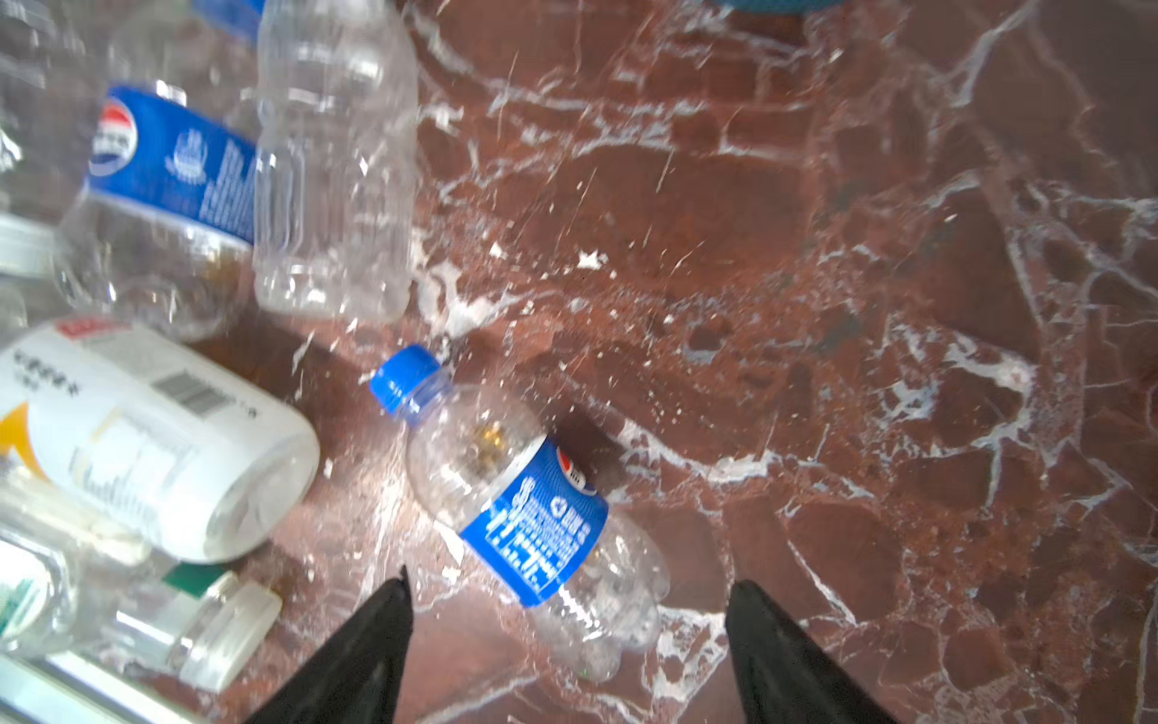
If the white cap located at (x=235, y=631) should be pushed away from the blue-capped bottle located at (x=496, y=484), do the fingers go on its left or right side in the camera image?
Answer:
Right.
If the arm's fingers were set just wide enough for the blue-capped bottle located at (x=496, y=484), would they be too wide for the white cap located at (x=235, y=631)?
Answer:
Yes.
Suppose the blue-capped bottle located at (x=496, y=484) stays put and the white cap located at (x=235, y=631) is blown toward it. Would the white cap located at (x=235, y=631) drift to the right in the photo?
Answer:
Yes.
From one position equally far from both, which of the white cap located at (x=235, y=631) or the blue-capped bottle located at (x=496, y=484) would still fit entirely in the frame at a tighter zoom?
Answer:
The white cap.
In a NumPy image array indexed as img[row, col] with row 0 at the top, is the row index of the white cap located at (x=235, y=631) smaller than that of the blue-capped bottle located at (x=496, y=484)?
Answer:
No.
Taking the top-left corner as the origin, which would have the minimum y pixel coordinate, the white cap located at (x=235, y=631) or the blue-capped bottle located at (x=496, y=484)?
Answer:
The blue-capped bottle.
